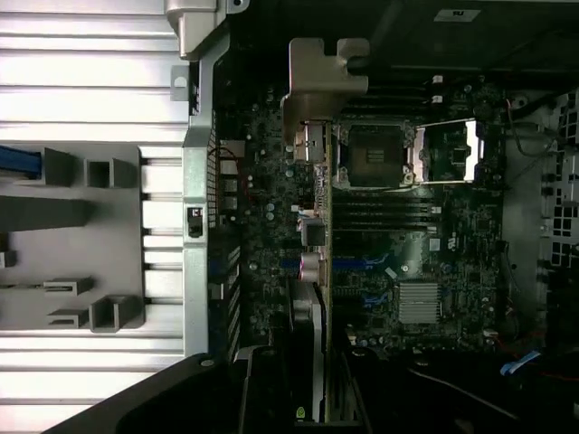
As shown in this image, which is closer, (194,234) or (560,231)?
(194,234)

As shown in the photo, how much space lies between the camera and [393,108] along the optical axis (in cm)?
37.8

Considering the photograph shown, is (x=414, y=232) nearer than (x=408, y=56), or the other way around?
(x=408, y=56)

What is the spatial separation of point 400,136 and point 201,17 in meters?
0.234

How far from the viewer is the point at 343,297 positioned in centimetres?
38.9

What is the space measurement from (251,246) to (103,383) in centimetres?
23.7

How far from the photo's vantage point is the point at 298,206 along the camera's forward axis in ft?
1.207

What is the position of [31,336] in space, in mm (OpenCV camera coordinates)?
(-297, 133, 406)

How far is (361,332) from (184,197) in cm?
25.5

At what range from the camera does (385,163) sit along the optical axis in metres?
0.381

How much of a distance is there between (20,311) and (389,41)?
480mm

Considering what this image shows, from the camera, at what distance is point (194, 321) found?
237 mm

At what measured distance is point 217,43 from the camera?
0.802 ft

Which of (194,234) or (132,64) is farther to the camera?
(132,64)

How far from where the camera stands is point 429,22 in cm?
27.9

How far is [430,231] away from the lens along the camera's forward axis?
1.257 ft

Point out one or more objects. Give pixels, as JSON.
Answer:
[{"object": "gpu", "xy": [317, 227]}]

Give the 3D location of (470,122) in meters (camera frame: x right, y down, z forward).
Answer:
(0.172, -0.093, 0.334)
